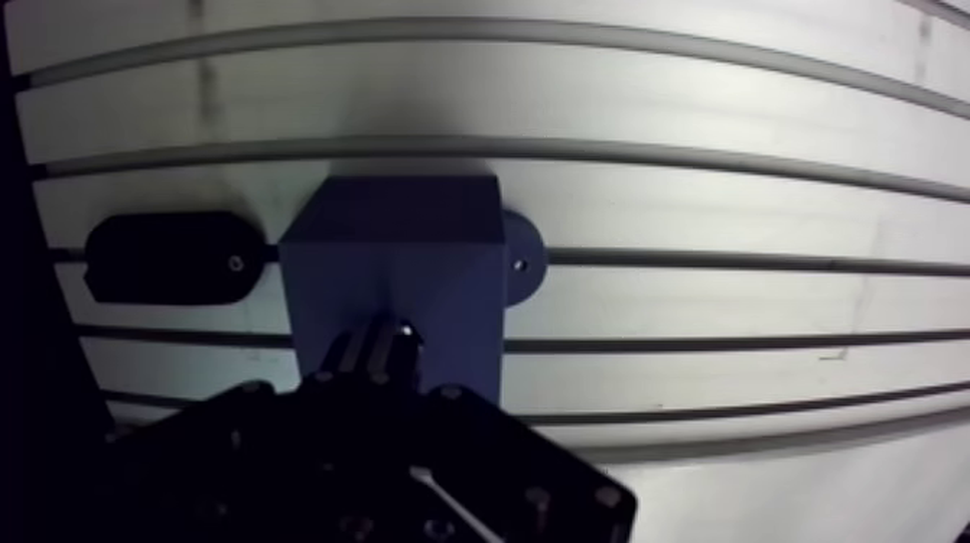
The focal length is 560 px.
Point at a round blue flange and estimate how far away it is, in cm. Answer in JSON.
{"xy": [523, 239], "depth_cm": 23.7}
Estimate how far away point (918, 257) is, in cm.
25.1
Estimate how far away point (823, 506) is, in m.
0.342
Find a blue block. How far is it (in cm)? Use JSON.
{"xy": [391, 246], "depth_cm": 17.5}
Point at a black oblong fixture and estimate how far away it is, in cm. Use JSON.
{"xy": [169, 259], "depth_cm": 23.5}
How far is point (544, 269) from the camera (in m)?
0.242
